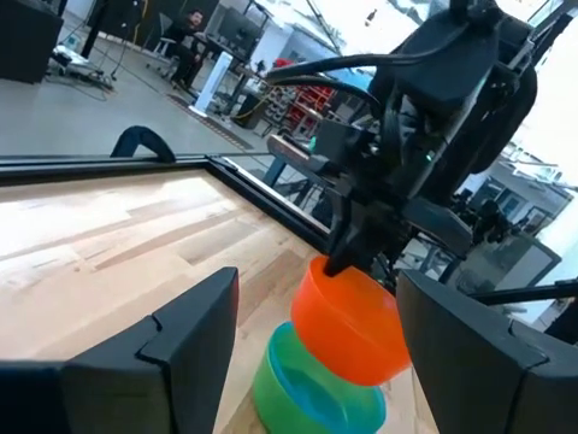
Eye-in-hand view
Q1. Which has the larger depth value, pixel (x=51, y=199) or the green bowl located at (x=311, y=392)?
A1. pixel (x=51, y=199)

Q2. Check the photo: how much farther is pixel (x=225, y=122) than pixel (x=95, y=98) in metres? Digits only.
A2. 1.38

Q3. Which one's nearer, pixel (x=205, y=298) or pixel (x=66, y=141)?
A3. pixel (x=205, y=298)

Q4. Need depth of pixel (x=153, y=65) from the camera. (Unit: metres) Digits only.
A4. 5.30

